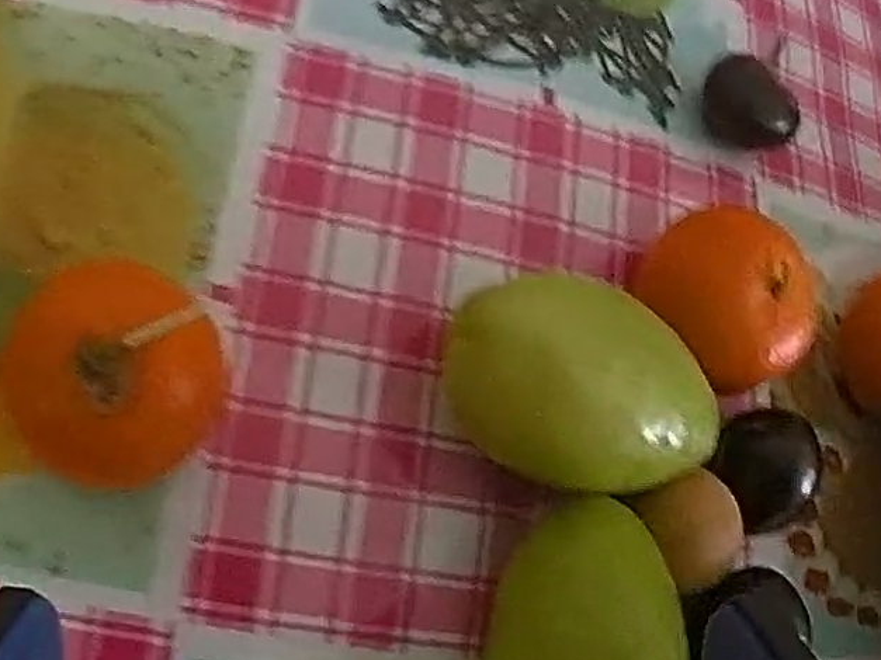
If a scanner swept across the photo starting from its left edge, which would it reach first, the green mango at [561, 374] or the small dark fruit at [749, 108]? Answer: The green mango
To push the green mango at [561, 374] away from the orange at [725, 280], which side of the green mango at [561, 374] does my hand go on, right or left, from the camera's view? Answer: Right
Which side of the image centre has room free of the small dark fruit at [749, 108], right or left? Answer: Left
